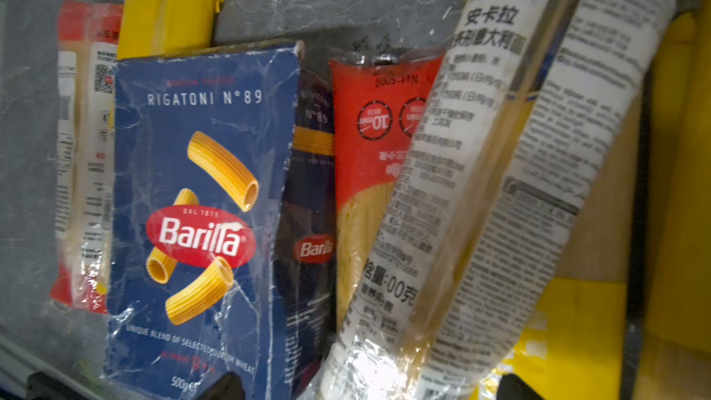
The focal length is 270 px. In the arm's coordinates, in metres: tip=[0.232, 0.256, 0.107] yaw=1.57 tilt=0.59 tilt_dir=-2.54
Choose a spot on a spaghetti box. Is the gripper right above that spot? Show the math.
Spaghetti box: at (220, 292)
Spot straight below the gripper: (399, 340)
Offset right in the picture ≈ -0.107 m
Offset up in the picture ≈ 0.017 m
Picture right, in the arm's axes = (cos(yaw), sin(yaw)) = (cos(1.57), sin(1.57)) = (0.001, 1.000)
Picture up, in the arm's axes = (-sin(yaw), cos(yaw)) = (-1.000, 0.001)
Move = offset right · picture right + offset up · picture up = -0.107 · (0.001, 1.000) + 0.017 · (-1.000, 0.001) = (-0.017, -0.107) m
New position = tip + move = (0.232, 0.256) + (-0.017, -0.107) = (0.215, 0.149) m
Distance to move = √((-0.017)² + (-0.107)²) = 0.108 m
Lined up (within 0.02 m)? 0.108 ≥ 0.02, so no
